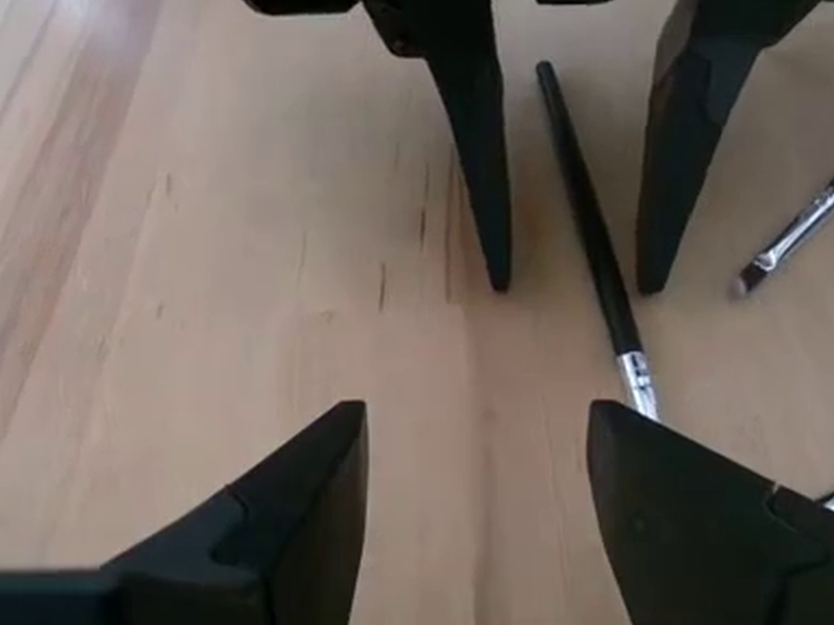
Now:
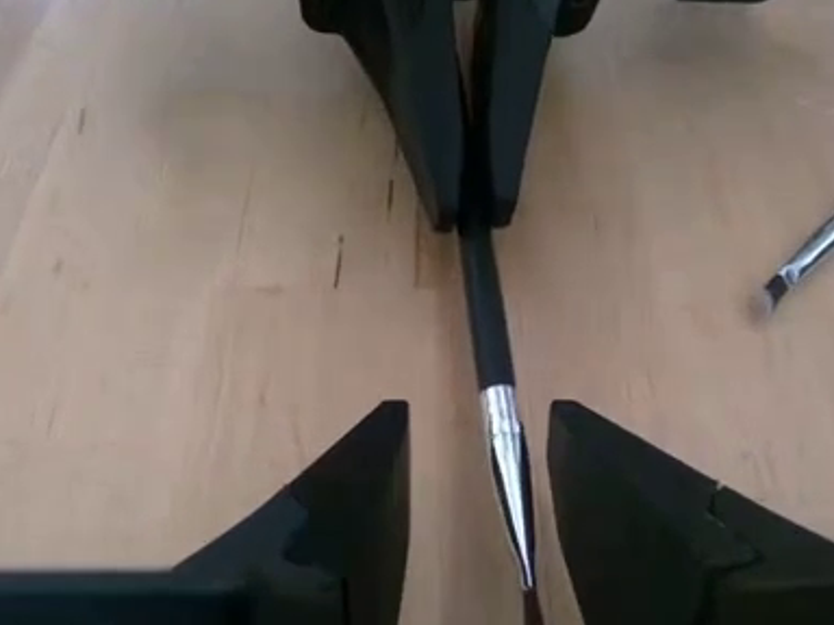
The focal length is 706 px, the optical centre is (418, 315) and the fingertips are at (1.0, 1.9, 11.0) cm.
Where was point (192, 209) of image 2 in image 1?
[262, 254]
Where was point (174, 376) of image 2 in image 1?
[257, 391]
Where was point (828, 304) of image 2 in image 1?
[808, 286]
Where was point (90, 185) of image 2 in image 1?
[180, 239]
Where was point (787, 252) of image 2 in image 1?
[766, 240]
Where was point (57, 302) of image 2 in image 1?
[162, 337]
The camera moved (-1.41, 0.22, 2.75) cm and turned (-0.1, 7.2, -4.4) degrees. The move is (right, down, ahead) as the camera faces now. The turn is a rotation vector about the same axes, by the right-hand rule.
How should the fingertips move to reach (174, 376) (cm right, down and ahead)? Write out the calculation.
Same point in image 1: (257, 391)
Lens distortion: small
With the camera's turn undone = (257, 391) rotated by (0.1, -7.2, 4.4) degrees = (155, 376)
Disparity in x = 155 − 174 = -19 px
Pixels from centre = 155 − 418 = -263 px
Depth = (focal length × move right − pixels from centre × move ahead) ÷ disparity = (706 × (-1.41) − (-263) × 2.75) ÷ (-19) = (-995.46 − (-723.25)) ÷ (-19) = -272.21 ÷ (-19) = 14.3 cm
Right of the camera = (x − centre x) × depth ÷ focal length = (174 − 418) × 14.3 ÷ 706 = -4.9 cm
Down from the camera = (y − centre y) × depth ÷ focal length = (376 − 315) × 14.3 ÷ 706 = 1.2 cm
From the fingertips = (right, down, depth) − fingertips = (-4.9, 1.2, 14.3) − (1.0, 1.9, 11.0) = (-5.9, -0.7, 3.3) cm
Is that point where the fingertips would close? no
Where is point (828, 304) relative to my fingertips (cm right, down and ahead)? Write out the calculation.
Same point in image 1: (808, 286)
Lens distortion: small
With the camera's turn undone = (808, 286) rotated by (0.1, -7.2, 4.4) degrees = (700, 311)
Disparity in x = 700 − 828 = -128 px
Pixels from centre = 700 − 418 = 282 px
Depth = (focal length × move right − pixels from centre × move ahead) ÷ disparity = (706 × (-1.41) − 282 × 2.75) ÷ (-128) = (-995.46 − 775.5) ÷ (-128) = -1770.96 ÷ (-128) = 13.8 cm
Right of the camera = (x − centre x) × depth ÷ focal length = (828 − 418) × 13.8 ÷ 706 = 8.0 cm
Down from the camera = (y − centre y) × depth ÷ focal length = (304 − 315) × 13.8 ÷ 706 = -0.2 cm
From the fingertips = (right, down, depth) − fingertips = (8.0, -0.2, 13.8) − (1.0, 1.9, 11.0) = (7.0, -2.1, 2.8) cm
Is that point where the fingertips would close? no
